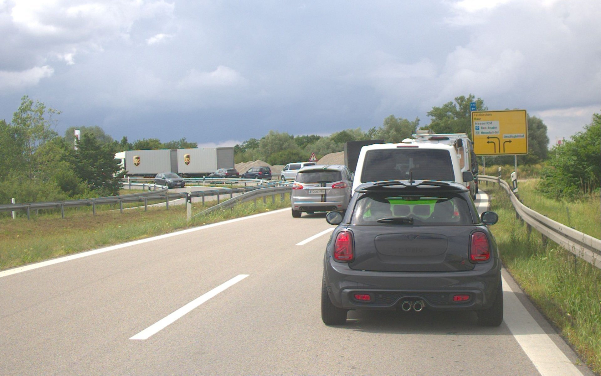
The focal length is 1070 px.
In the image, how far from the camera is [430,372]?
8.13m

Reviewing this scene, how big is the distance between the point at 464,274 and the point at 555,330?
1.07 m

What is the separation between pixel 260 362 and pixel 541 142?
2829 inches

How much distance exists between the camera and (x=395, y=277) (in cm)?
1000

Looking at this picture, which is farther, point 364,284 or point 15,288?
point 15,288

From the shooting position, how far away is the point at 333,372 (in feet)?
26.9

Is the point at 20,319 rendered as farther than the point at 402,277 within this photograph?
Yes

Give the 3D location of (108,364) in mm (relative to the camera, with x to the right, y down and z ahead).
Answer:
(-1509, 1418, 8498)

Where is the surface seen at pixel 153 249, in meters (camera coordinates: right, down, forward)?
(-2.77, 1.25, 20.54)

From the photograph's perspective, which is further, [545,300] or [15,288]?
[15,288]

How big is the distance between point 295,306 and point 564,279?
377cm

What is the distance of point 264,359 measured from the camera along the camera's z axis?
874cm

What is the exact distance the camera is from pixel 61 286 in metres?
14.4

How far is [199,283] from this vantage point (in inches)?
571

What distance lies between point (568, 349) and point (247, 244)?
13394mm

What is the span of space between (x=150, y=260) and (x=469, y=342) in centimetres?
967

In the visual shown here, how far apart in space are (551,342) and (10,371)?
4.66 meters

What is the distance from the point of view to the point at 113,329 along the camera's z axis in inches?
407

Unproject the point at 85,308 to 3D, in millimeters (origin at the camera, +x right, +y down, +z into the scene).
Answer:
(-2381, 1376, 11975)

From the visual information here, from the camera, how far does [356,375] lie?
802cm

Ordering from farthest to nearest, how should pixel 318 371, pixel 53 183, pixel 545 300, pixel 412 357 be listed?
pixel 53 183
pixel 545 300
pixel 412 357
pixel 318 371

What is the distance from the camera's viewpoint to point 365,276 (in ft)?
32.5

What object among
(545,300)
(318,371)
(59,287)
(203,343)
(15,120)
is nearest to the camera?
(318,371)
